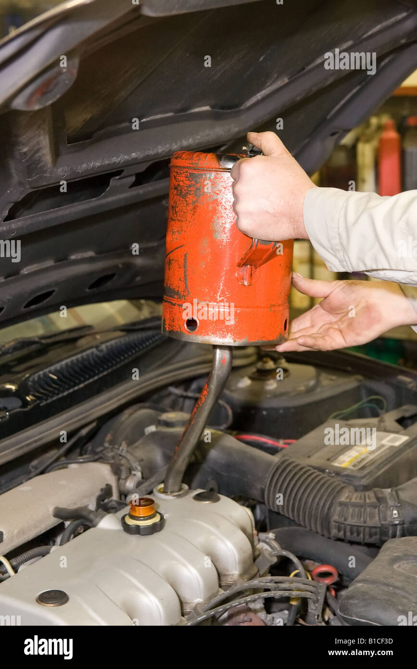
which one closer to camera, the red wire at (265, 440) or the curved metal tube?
the curved metal tube
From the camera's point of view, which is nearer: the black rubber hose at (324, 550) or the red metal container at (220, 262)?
the red metal container
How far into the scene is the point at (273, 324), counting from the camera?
1.14 meters
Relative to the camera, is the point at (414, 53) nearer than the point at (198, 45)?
nope
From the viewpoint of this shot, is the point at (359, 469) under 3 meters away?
yep
